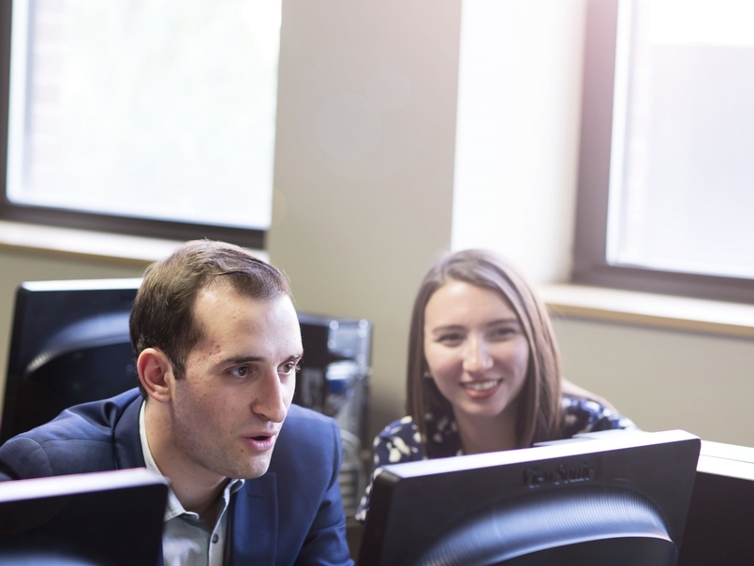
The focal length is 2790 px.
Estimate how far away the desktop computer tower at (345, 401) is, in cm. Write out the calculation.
Endpoints: (356, 319), (347, 515)
Real span ≈ 24.2 cm
Span in the image = √((356 - 347)² + (515 - 319)²) = 196 px
Distance from the camera = focal length · real span / span in the image = 2790 · 24.2 / 196 = 344.5 cm
